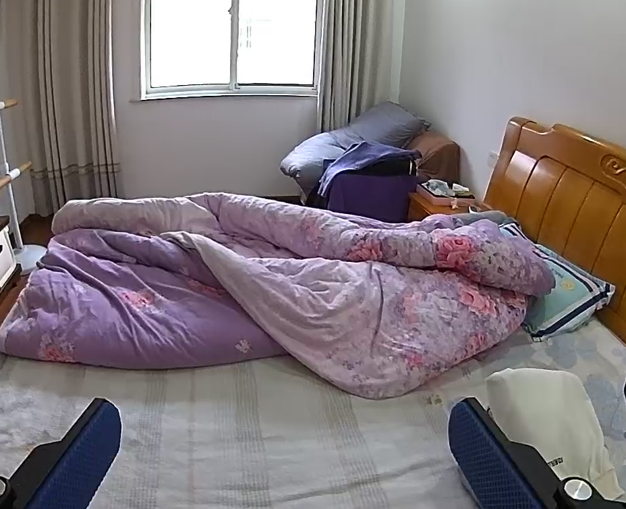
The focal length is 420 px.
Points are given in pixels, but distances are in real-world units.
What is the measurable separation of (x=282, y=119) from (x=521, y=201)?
2.035 meters

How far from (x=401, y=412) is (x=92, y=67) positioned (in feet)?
9.881

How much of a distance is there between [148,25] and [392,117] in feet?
6.511

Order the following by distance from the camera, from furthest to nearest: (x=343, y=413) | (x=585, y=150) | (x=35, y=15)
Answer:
1. (x=35, y=15)
2. (x=585, y=150)
3. (x=343, y=413)

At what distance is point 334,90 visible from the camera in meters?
3.056

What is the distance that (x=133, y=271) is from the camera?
117.7cm

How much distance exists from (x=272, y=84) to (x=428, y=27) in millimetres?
1320

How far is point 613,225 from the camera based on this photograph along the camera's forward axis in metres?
1.231

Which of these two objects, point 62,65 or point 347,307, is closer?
point 347,307

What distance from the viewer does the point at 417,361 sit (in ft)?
3.169

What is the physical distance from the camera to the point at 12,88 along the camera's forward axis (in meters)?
2.372

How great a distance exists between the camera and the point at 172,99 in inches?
114.42

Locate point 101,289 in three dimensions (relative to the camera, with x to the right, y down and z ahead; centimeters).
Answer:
(-60.5, 9.5, 107.0)

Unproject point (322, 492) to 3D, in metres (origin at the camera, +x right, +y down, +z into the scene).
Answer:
(0.024, 0.452, 0.695)

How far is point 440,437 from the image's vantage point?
837 millimetres

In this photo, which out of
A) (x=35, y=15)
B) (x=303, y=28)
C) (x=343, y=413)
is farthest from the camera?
(x=303, y=28)

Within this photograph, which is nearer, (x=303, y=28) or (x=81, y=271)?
(x=81, y=271)

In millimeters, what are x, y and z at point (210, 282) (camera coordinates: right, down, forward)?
(-291, 78, 1144)

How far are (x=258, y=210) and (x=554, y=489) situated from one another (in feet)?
4.753

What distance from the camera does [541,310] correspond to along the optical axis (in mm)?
1222

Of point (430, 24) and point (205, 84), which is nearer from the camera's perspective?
point (430, 24)

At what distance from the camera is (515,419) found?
614 mm

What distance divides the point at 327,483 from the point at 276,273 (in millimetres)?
573
